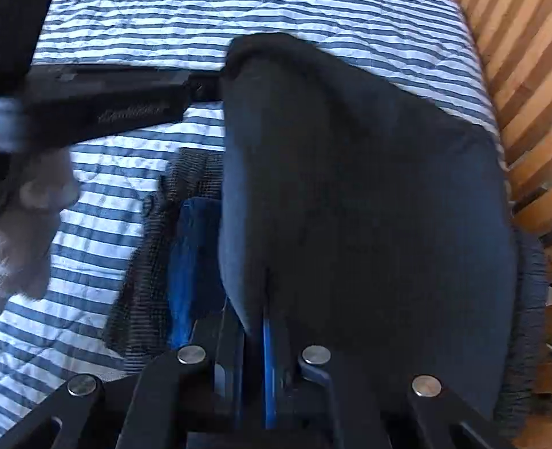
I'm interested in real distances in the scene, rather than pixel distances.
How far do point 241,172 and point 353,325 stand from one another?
100mm

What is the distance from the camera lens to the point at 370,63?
342 millimetres

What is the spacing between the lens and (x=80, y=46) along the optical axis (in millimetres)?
341

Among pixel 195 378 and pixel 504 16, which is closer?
pixel 195 378

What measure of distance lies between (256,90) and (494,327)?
0.601ft

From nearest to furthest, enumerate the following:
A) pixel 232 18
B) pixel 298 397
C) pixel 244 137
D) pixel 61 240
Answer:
pixel 298 397 → pixel 244 137 → pixel 61 240 → pixel 232 18

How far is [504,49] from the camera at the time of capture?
1.052ft

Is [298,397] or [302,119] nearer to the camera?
[298,397]

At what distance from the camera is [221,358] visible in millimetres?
81

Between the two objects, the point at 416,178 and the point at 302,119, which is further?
the point at 416,178

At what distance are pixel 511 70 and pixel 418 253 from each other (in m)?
0.30

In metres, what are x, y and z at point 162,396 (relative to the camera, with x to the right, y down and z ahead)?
(-0.023, 0.036, 0.064)

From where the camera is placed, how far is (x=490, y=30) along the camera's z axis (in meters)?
0.34

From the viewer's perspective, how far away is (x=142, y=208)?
0.899 ft

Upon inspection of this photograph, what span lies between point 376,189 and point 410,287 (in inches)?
2.33

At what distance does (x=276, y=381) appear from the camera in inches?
2.95

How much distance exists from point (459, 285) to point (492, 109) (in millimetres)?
262

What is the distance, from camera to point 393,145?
20.6cm

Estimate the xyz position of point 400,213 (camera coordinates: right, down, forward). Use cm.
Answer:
(7.2, -0.5, 19.7)

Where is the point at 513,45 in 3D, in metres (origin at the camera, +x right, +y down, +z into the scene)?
(0.281, -0.196, 0.301)

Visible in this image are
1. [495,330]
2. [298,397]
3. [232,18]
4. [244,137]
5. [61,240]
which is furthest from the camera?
[232,18]

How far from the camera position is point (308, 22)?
363 millimetres

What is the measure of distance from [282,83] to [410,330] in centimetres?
13.9
